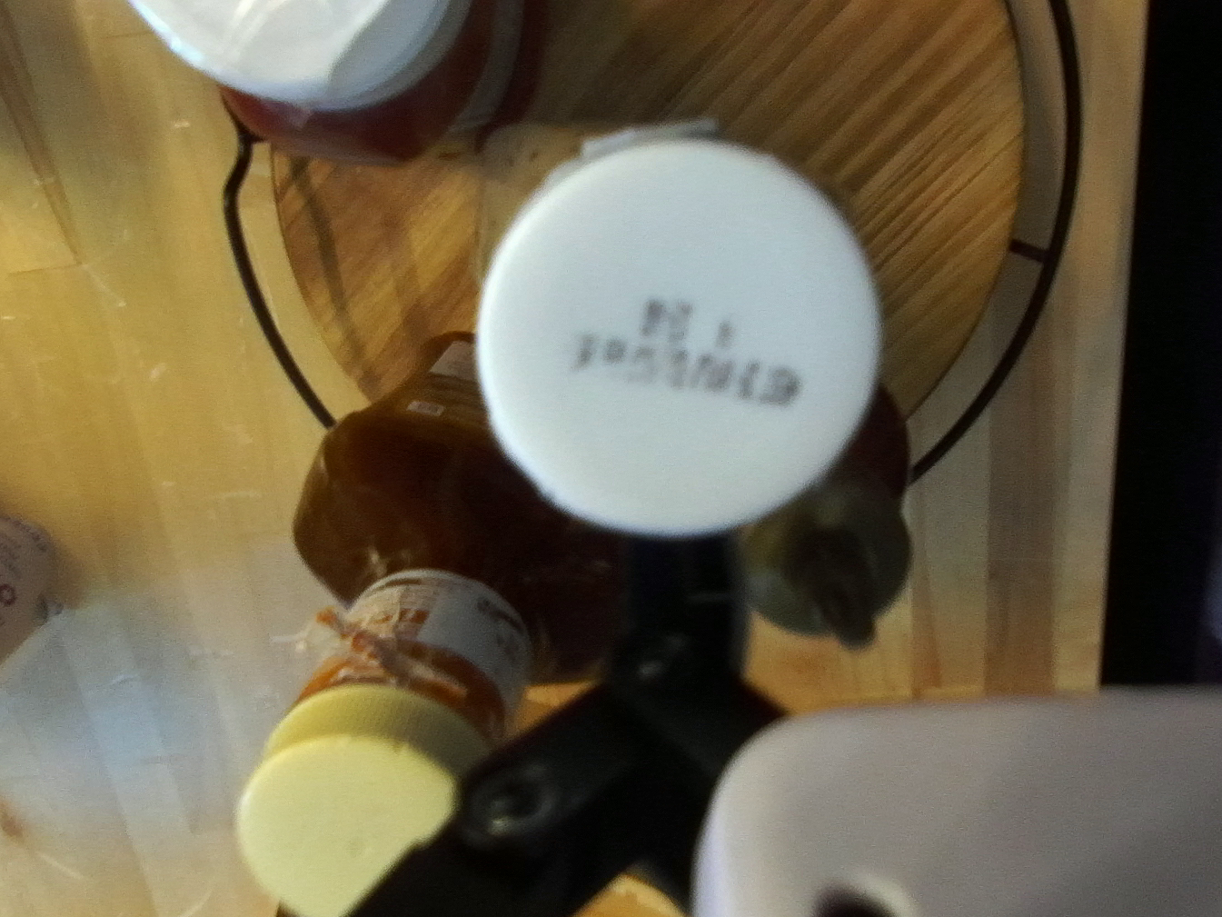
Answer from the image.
The white cap at pixel (681,301) is approximately 3.9 centimetres in width.
